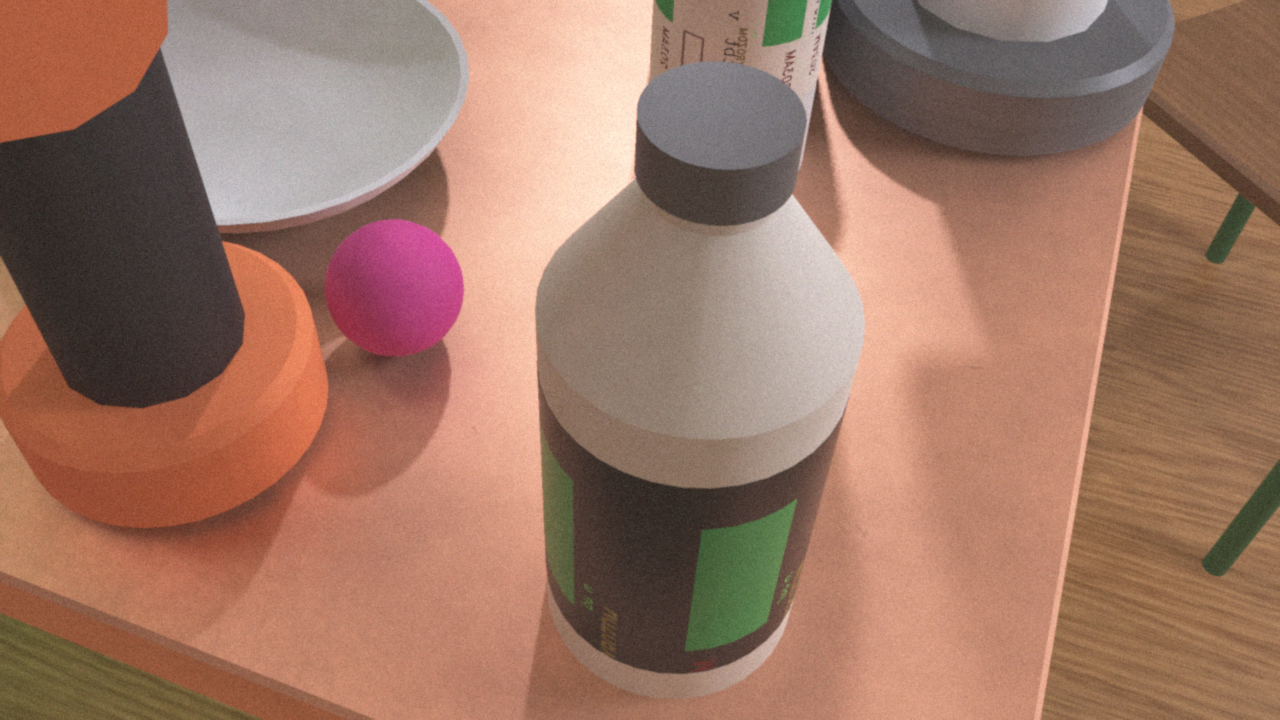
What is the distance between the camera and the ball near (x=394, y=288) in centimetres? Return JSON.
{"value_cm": 35.7}
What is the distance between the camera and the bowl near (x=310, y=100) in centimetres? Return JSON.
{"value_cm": 46.3}
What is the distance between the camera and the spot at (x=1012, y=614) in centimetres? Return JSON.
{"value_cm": 33.6}
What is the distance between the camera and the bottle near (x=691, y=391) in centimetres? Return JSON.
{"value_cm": 22.5}
